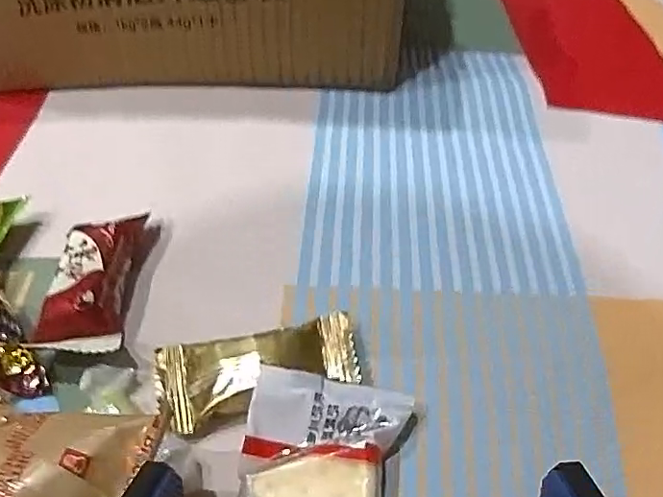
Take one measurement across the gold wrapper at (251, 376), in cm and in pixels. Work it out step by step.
Physical size ≈ 5.9 cm
Endpoints: (159, 395), (356, 355)
Size in the image = √((356 - 159)² + (395 - 355)²) = 201 px
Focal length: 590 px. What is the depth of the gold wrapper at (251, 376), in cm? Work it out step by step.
Depth = focal length · physical size / size in the image = 590 · 5.9 / 201 = 17.3 cm
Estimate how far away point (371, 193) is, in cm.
22.1
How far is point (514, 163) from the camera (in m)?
0.235
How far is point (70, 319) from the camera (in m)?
0.164
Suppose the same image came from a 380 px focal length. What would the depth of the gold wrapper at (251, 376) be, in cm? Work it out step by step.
Depth = focal length · physical size / size in the image = 380 · 5.9 / 201 = 11.2 cm
